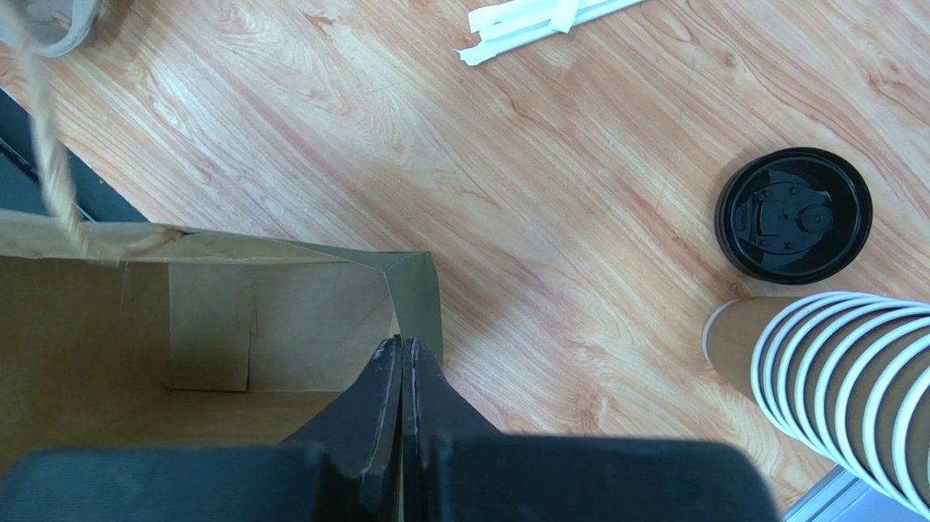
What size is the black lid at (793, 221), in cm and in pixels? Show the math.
Physical span ≈ 9.0 cm
Edges: (793, 148), (793, 283)
Span in the image = 283 − 148 = 135 px
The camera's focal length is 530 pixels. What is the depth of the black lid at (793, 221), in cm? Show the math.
Distance from the camera = focal length × physical span ÷ span in the image = 530 × 9.0 ÷ 135 = 35.3 cm
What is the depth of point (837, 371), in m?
0.237
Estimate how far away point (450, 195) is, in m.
0.393
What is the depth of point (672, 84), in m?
0.371
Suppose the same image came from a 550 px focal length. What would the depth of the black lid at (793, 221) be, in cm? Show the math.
Distance from the camera = focal length × physical span ÷ span in the image = 550 × 9.0 ÷ 135 = 36.7 cm
